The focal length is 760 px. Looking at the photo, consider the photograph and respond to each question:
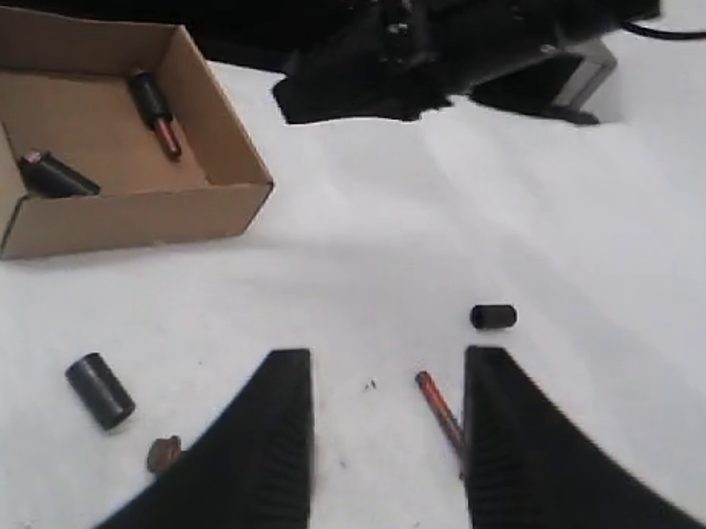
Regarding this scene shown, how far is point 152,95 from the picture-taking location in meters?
0.502

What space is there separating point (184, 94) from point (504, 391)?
45.1 centimetres

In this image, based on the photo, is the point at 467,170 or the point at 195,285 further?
the point at 467,170

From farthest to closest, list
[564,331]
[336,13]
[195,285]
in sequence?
[336,13]
[564,331]
[195,285]

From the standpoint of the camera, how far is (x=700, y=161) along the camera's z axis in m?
0.869

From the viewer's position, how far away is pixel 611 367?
0.613 m

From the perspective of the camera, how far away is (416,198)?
61.9 cm

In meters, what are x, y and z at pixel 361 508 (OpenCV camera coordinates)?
(0.005, 0.126, 0.410)

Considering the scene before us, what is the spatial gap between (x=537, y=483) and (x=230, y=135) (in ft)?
1.390

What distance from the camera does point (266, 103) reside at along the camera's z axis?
59.5 cm

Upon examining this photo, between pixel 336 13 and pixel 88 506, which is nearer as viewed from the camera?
pixel 88 506

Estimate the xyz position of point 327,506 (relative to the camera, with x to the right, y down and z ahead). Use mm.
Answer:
(-13, 122, 399)

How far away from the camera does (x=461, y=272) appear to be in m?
0.588

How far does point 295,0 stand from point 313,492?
43.2 cm

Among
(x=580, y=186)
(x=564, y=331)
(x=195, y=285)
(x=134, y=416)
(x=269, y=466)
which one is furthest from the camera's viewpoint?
(x=580, y=186)

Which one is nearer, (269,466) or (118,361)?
(269,466)

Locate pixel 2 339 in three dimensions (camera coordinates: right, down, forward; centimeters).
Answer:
(-16.2, 3.4, 36.4)

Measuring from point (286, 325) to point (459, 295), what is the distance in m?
0.161

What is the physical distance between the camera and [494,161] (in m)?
0.730

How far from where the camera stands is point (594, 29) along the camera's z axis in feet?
1.042

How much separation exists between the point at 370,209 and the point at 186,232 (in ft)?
0.565

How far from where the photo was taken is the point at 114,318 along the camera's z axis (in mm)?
402

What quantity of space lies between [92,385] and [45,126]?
182mm
